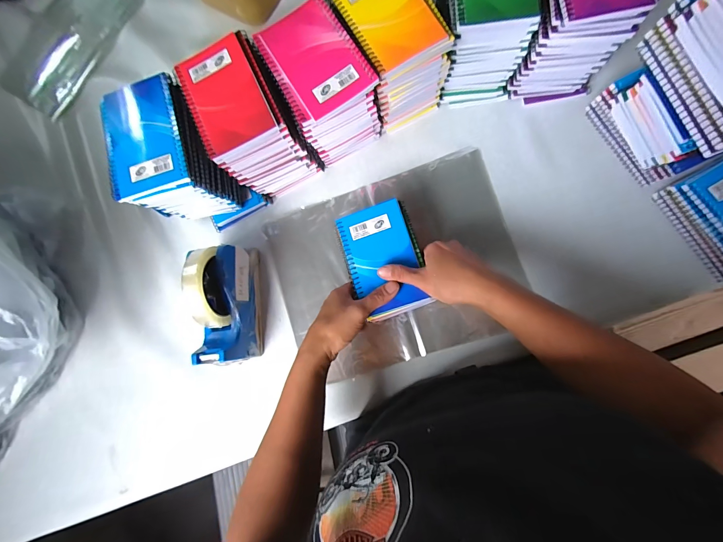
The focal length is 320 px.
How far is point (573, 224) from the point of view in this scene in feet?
1.41

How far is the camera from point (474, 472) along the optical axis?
7.73 inches

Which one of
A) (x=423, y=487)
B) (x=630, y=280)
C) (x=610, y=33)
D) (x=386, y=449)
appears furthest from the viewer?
(x=630, y=280)

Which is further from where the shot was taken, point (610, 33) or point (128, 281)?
point (128, 281)

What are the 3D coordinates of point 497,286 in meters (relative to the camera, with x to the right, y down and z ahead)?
(0.135, 0.015, 0.323)

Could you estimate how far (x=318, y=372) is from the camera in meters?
0.35

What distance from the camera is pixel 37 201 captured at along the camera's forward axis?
0.51m

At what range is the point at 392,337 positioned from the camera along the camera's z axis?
446 millimetres

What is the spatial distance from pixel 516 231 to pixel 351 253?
228mm

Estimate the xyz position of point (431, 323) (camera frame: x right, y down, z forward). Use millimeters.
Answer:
(96, 73, 447)

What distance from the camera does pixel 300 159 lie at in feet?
1.39

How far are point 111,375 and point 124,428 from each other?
0.08 metres

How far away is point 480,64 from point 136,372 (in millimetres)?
647

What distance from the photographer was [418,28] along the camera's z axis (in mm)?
349

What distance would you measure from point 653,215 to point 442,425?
0.40 meters

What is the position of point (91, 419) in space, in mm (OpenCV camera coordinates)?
(-431, 236, 515)

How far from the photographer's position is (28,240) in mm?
497

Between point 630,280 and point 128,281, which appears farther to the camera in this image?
point 128,281

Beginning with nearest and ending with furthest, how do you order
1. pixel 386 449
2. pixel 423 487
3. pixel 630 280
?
1. pixel 423 487
2. pixel 386 449
3. pixel 630 280

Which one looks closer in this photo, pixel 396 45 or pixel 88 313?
pixel 396 45

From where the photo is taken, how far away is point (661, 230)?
1.346 ft

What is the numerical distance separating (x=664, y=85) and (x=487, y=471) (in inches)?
15.46

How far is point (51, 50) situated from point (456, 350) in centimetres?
86.0
